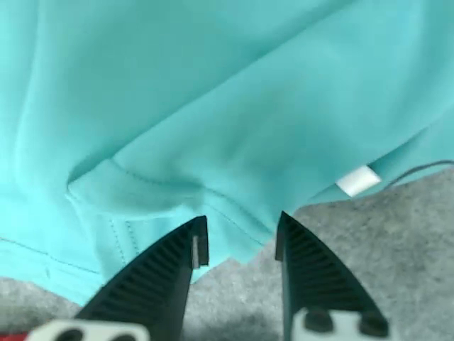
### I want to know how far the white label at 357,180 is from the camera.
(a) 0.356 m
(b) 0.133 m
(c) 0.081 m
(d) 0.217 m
(b)

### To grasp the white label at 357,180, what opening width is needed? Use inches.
0.6 in

